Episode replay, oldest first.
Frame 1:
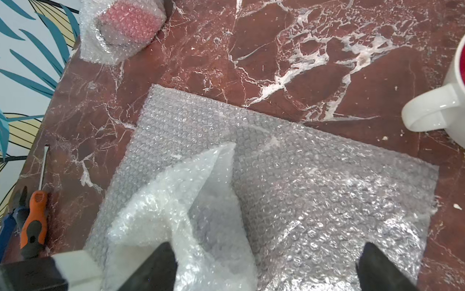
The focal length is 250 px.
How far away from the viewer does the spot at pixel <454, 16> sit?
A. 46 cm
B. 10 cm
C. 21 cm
C
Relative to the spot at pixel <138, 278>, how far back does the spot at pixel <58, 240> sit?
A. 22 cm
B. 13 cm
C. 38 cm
C
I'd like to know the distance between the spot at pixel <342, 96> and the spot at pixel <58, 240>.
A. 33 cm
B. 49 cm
B
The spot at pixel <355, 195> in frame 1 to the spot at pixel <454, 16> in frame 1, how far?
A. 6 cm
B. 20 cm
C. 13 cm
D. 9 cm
B
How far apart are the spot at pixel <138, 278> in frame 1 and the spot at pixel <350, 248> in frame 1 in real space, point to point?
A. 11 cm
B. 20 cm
B
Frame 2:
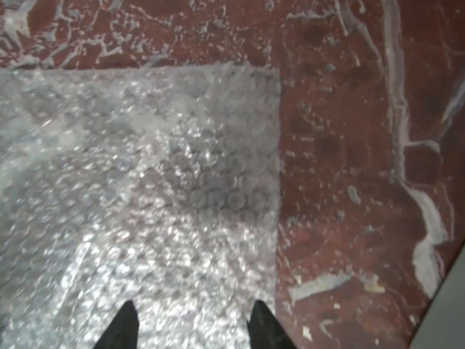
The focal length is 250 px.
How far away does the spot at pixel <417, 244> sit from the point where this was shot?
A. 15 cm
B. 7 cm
A
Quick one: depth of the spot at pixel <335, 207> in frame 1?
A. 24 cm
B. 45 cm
A
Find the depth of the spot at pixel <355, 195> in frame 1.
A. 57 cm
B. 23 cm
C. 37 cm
B
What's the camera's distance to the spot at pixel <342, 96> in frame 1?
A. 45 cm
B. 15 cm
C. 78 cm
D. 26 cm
D
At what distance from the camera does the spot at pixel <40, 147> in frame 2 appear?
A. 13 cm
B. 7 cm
A
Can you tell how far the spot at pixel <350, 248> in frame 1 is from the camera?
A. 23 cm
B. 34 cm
A
